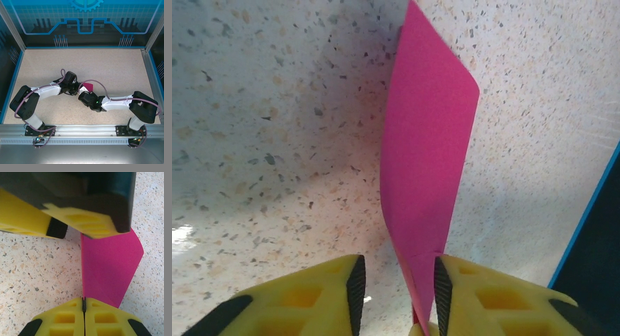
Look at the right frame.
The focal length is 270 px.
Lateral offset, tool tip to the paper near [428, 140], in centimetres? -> 1.5 centimetres to the right.
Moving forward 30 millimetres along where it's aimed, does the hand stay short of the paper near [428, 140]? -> Yes.
